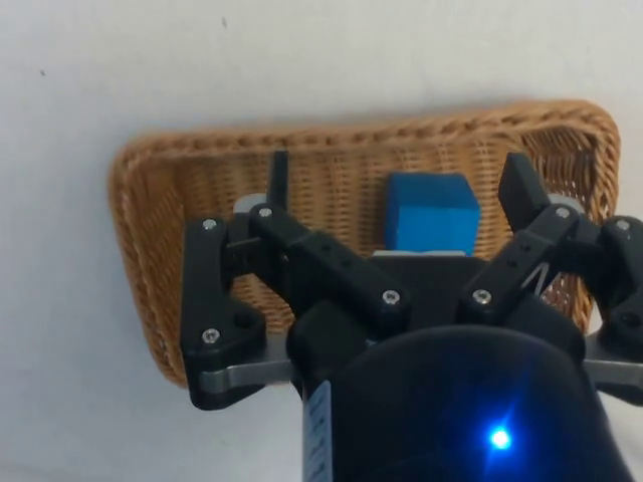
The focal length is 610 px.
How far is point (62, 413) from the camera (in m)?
0.528
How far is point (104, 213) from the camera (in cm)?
42.4
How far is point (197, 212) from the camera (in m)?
0.409
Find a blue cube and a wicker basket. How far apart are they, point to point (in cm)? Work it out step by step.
Blue cube: at (432, 211), depth ≈ 36.2 cm
Wicker basket: at (152, 261), depth ≈ 37.9 cm
Offset in the image plane ≈ 17.3 cm
Depth offset = 37.9 − 36.2 = 1.7 cm
Distance = √(offset in the image plane² + depth offset²) = √(17.3² + 1.7²) = 17.4 cm
